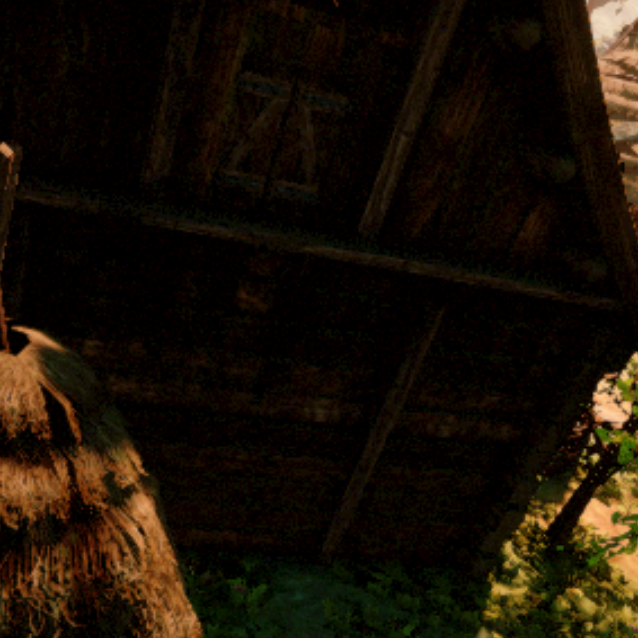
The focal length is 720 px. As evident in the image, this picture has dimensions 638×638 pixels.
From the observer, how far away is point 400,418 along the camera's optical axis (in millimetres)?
8032

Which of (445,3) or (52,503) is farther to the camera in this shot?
(445,3)

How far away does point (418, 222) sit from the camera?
7521 mm

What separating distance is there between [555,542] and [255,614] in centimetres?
502

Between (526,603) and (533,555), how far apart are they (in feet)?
3.86

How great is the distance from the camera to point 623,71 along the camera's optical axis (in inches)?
1116

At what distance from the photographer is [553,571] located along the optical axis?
997 cm

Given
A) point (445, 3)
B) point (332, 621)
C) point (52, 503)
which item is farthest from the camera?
point (332, 621)

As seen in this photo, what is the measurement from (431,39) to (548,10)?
0.85 metres

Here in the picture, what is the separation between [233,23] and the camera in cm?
621

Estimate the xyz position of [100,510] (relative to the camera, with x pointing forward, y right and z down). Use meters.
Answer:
(3.40, -1.10, 0.97)

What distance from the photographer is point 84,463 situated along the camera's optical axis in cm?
336

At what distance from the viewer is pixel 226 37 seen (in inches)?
245

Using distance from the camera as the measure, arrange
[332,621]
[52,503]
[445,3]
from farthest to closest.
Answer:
[332,621] → [445,3] → [52,503]

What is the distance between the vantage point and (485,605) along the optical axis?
8750 mm

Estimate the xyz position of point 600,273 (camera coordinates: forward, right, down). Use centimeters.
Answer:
(774, 258, -31)

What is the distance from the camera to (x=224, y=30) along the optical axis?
6207 mm

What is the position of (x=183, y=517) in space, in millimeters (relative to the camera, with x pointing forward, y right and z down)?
(7628, -1500, 2210)

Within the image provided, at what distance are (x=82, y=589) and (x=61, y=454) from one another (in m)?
0.67

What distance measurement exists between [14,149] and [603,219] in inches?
226

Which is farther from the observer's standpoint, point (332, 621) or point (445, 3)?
point (332, 621)

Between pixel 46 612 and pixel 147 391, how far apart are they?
392cm
